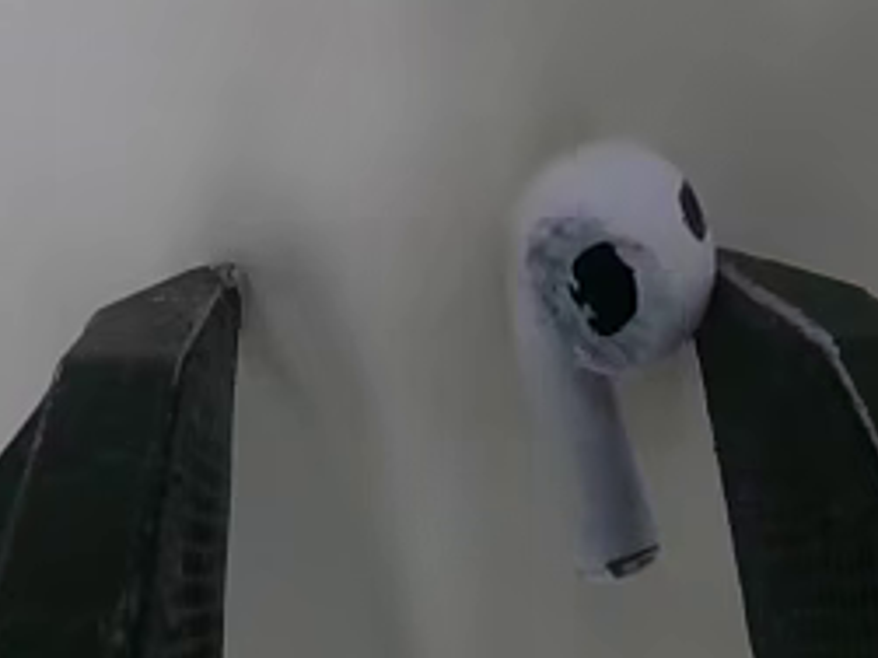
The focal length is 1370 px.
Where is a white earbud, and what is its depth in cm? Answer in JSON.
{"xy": [610, 229], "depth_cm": 9.3}
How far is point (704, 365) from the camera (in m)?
0.09
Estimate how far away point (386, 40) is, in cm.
9.8
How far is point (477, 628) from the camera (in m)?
0.11
